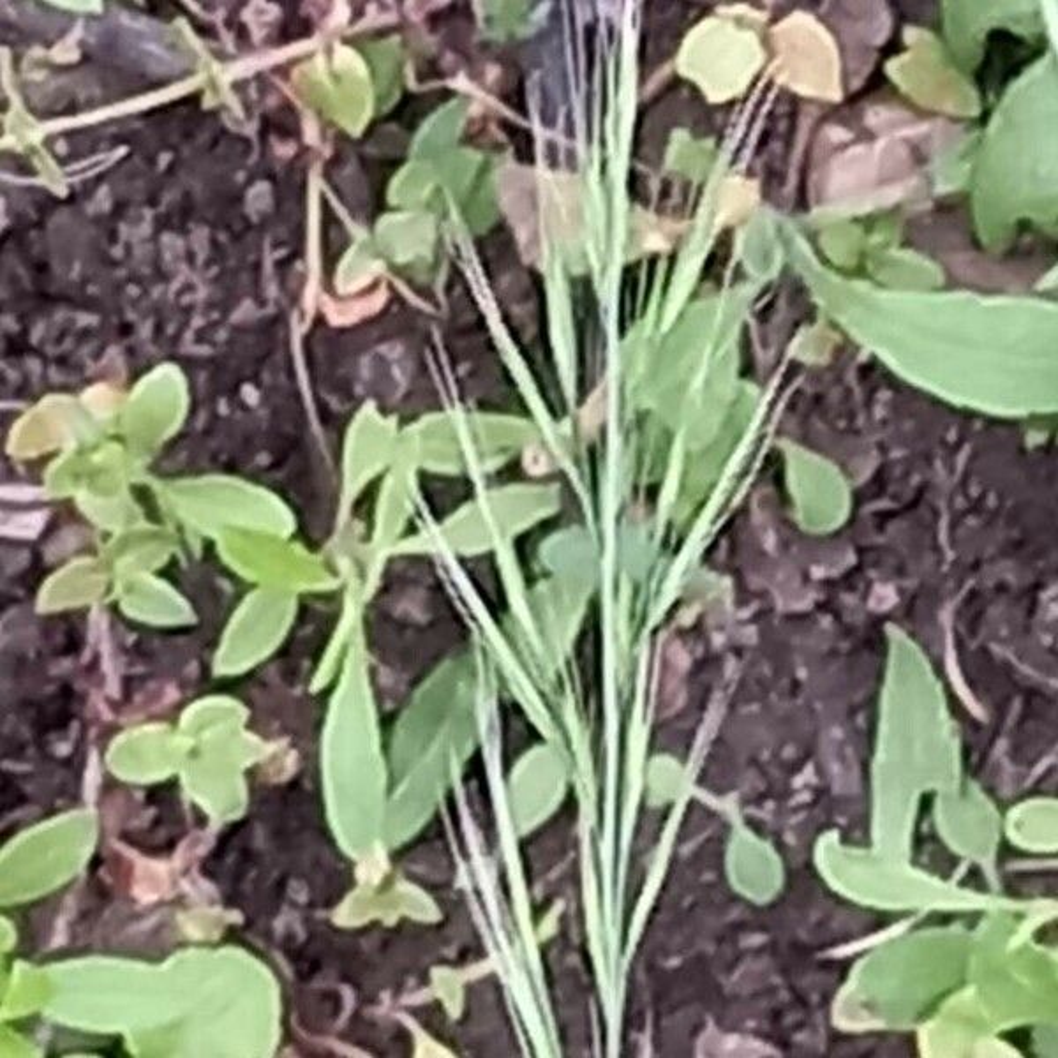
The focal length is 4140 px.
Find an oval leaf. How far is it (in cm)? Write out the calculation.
Pixel: (353, 759)
Edges: (357, 630), (357, 859)
Size in pixels = 859 - 630 = 229 px
Actual size ≈ 2.8 cm
Distance = focal length * actual size / size in pixels = 4140 * 2.8 / 229 = 50.6 cm
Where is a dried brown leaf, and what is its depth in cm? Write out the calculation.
Pixel: (806, 57)
Edges: (785, 18), (829, 101)
Size in pixels = sqrt((829 - 785)^2 + (101 - 18)^2) = 94 px
Actual size ≈ 1.2 cm
Distance = focal length * actual size / size in pixels = 4140 * 1.2 / 94 = 52.9 cm
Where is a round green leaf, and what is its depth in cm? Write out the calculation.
Pixel: (536, 787)
Edges: (522, 836), (549, 745)
Size in pixels = sqrt((549 - 522)^2 + (836 - 745)^2) = 95 px
Actual size ≈ 1.1 cm
Distance = focal length * actual size / size in pixels = 4140 * 1.1 / 95 = 47.9 cm
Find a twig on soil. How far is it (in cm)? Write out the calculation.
Pixel: (954, 660)
Edges: (947, 602), (977, 722)
Size in pixels = sqrt((977 - 947)^2 + (722 - 602)^2) = 124 px
Actual size ≈ 1.5 cm
Distance = focal length * actual size / size in pixels = 4140 * 1.5 / 124 = 50.1 cm
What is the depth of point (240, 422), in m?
0.51
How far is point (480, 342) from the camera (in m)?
0.51
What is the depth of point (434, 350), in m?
0.51
